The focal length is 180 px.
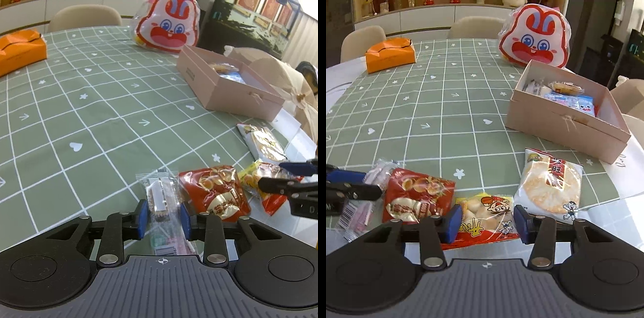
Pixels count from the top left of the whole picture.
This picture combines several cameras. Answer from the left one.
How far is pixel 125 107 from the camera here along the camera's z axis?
26.2 cm

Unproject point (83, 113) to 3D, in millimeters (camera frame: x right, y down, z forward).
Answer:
(-105, -63, 233)

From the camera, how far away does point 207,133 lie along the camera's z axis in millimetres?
266

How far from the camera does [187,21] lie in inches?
17.23

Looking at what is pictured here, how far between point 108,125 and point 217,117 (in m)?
0.186

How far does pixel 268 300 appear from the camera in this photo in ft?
0.115

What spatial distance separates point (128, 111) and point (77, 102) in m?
0.080

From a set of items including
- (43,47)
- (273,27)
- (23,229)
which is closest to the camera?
(23,229)

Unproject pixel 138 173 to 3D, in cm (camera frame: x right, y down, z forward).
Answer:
(-2.1, 1.5, 19.2)

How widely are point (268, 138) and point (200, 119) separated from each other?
5.06 inches

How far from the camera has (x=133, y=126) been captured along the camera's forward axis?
0.778ft

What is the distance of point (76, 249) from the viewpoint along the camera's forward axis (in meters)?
0.062

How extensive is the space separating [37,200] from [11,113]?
16.1 cm

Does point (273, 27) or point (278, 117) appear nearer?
point (278, 117)

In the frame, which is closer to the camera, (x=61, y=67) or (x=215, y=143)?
(x=215, y=143)

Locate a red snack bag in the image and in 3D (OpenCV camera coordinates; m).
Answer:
(215, 192), at (0.057, 0.034, 0.179)

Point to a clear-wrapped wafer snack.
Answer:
(161, 196)

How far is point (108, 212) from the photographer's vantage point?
15.7 cm

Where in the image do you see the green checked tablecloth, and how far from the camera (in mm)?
[76, 110], 235 mm

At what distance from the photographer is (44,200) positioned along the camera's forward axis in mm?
145
